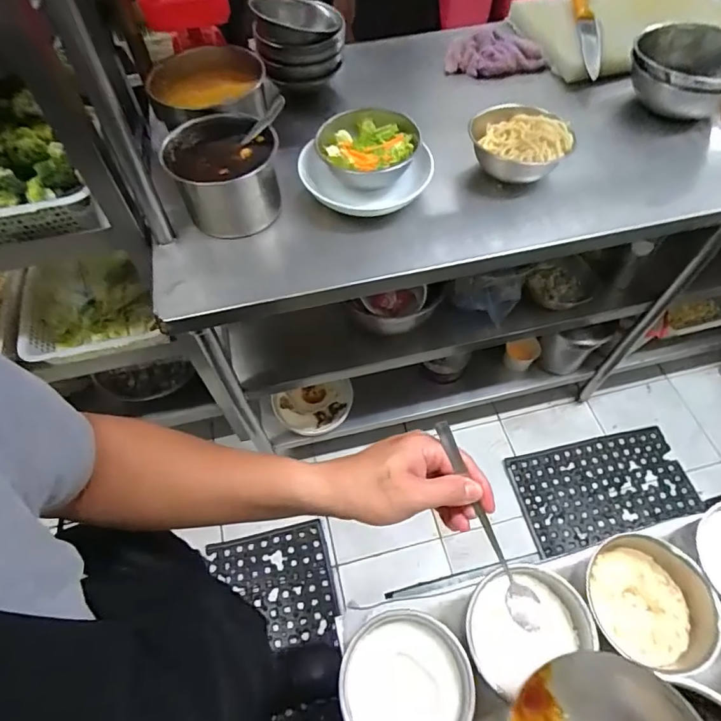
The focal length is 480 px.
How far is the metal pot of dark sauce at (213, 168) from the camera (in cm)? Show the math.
Opposite edges: (219, 113), (219, 238)
Actual size ≈ 20.7 cm
Size in the image = 238 - 113 = 125 px
Distance from the camera = focal length · actual size / size in the image = 480 · 20.7 / 125 = 79.5 cm
